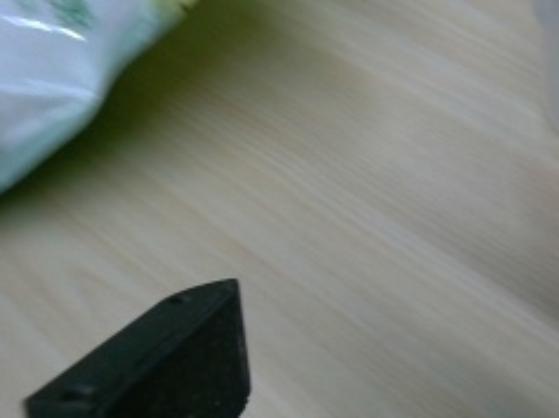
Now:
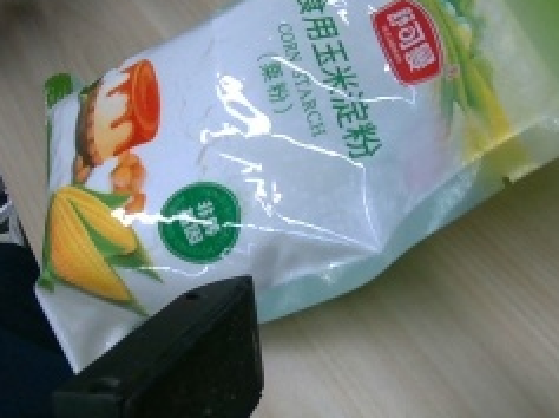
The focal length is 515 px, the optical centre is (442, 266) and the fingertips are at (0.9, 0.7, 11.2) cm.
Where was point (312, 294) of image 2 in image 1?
[39, 149]
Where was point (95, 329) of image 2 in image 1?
out of view
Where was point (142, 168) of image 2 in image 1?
out of view
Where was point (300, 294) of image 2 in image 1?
[27, 150]
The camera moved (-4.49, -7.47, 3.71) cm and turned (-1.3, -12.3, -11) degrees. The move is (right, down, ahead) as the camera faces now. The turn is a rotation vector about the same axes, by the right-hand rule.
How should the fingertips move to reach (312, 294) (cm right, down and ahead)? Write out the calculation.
Match in image 1: (39, 149)
Lens distortion: small
Without the rotation = (39, 149) rotated by (1.3, 12.3, 11) degrees = (217, 95)
Disparity in y = 95 - 294 = -199 px
Pixels from centre = 95 - 266 = -171 px
Depth = (focal length × move down - pixels from centre × move ahead) / disparity = (515 × (-7.47) - (-171) × 3.71) / (-199) = (-3847.05 - (-634.41)) / (-199) = -3212.64 / (-199) = 16.1 cm
Right of the camera = (x - centre x) × depth / focal length = (312 - 442) × 16.1 / 515 = -4.1 cm
Down from the camera = (y - centre y) × depth / focal length = (294 - 266) × 16.1 / 515 = 0.9 cm
Offset = (right, down, depth) - fingertips = (-4.1, 0.9, 16.1) - (0.9, 0.7, 11.2) = (-5.0, 0.2, 4.9) cm
Between the fingers? no
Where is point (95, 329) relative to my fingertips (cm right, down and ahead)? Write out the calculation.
Match in image 1: out of view, so can't triangulate
Estimated depth ≈ 15.8 cm
Right of the camera ≈ -10.8 cm
Down from the camera ≈ 2.0 cm
Offset = (right, down, depth) - fingertips = (-10.8, 2.0, 15.8) - (0.9, 0.7, 11.2) = (-11.7, 1.3, 4.6) cm
Between the fingers? no
